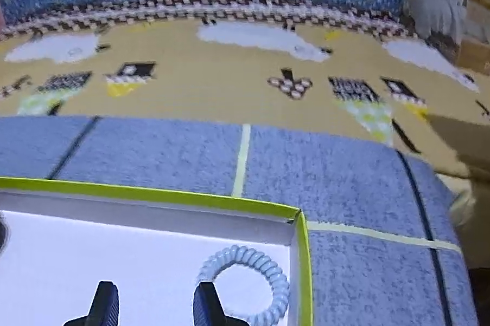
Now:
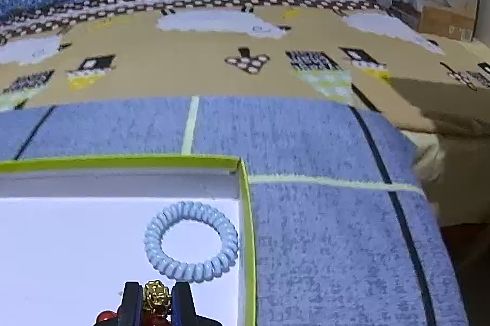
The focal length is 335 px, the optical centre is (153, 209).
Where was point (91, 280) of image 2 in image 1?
[138, 321]
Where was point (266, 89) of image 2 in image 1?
[310, 118]
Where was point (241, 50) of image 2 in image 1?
[284, 72]
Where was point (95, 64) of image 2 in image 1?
[134, 70]
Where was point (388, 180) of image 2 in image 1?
[430, 236]
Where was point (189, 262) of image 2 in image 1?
[240, 312]
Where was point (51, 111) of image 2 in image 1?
[93, 124]
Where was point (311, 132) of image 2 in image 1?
[361, 178]
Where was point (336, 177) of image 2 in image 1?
[383, 230]
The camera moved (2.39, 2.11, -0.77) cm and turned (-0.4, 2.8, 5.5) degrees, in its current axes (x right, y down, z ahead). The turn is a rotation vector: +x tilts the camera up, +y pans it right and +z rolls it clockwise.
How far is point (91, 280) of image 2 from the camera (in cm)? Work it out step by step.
Match in image 1: (138, 321)
Lens distortion: too large to triangulate
Depth by eye ≈ 18.6 cm
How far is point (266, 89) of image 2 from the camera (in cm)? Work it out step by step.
Match in image 1: (310, 118)
Lens distortion: too large to triangulate
Depth by eye ≈ 45.3 cm
